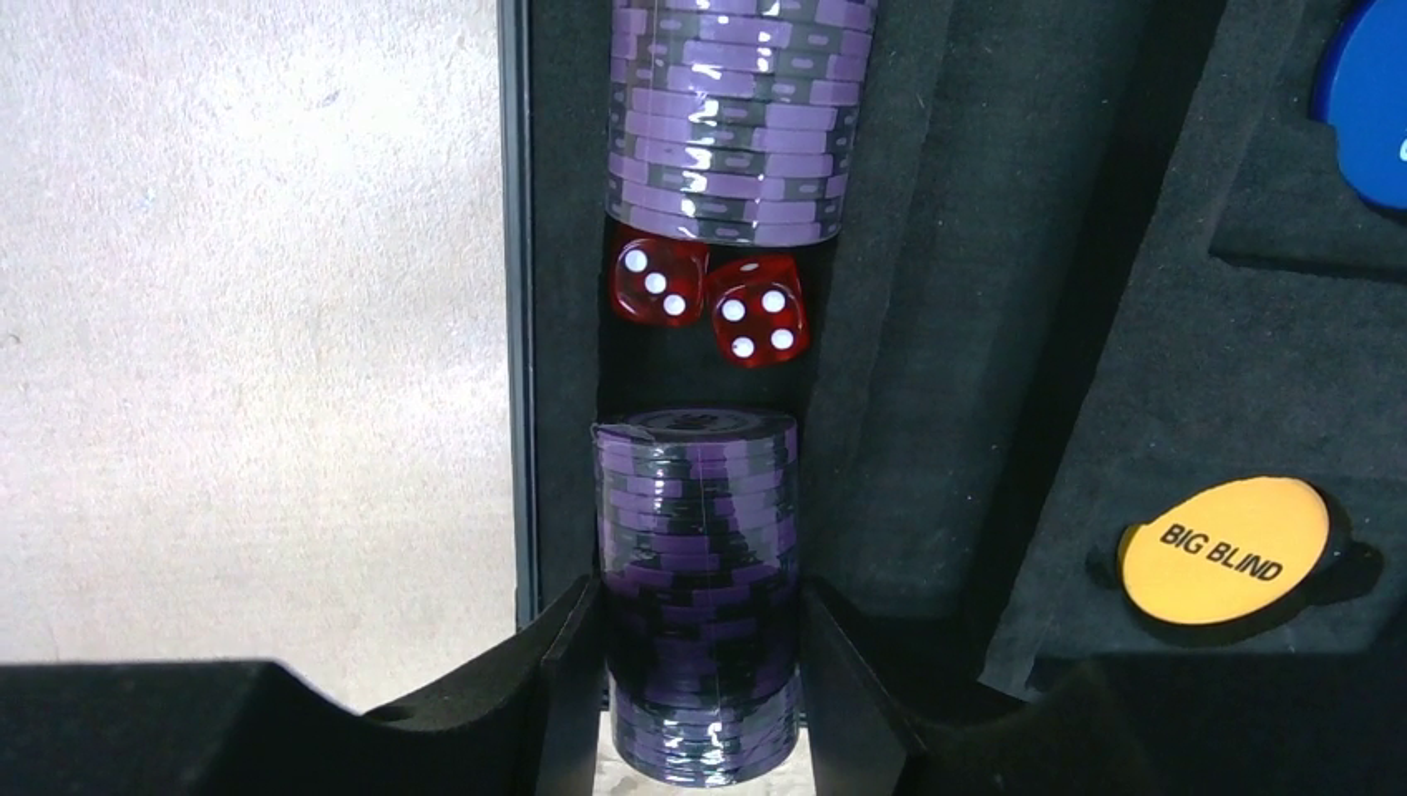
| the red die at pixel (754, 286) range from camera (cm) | 13.2 |
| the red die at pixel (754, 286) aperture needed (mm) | 17 |
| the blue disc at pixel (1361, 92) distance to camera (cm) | 12.7 |
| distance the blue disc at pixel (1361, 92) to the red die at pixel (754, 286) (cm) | 11.4 |
